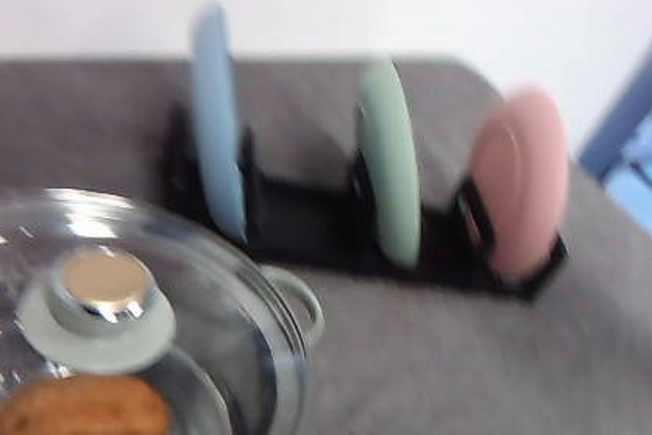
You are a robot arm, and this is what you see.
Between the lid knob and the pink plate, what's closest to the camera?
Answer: lid knob
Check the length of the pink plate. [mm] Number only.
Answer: 168
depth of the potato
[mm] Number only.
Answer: 389
